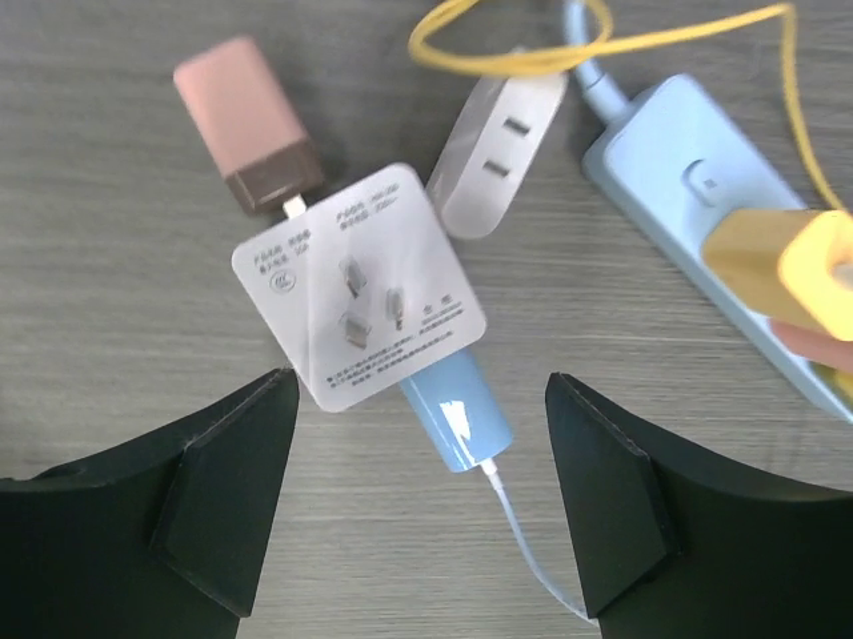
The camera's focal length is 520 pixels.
The Euclidean distance from the gripper fingertips to the white adapter cube at (356, 282) is 3 centimeters.
The light blue plug is positioned to the gripper's right.
